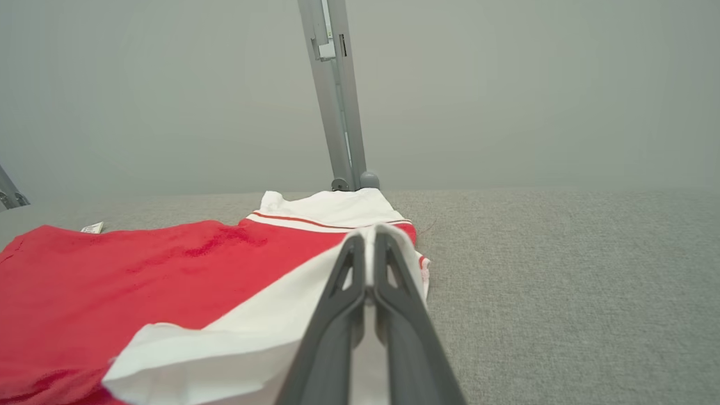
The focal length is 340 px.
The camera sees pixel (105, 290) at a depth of 0.274 metres.
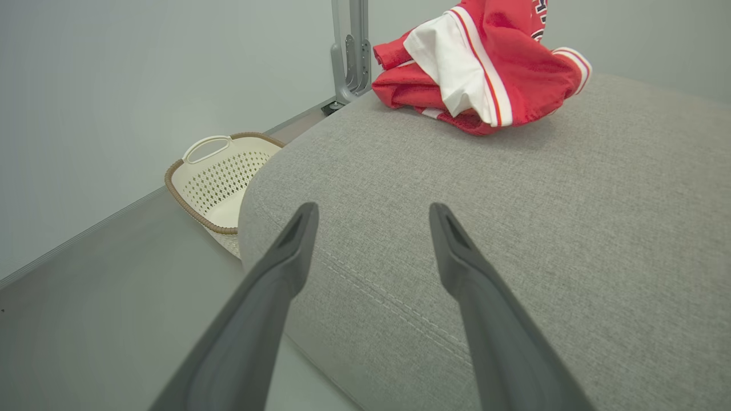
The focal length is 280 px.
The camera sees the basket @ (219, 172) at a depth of 0.597 metres.
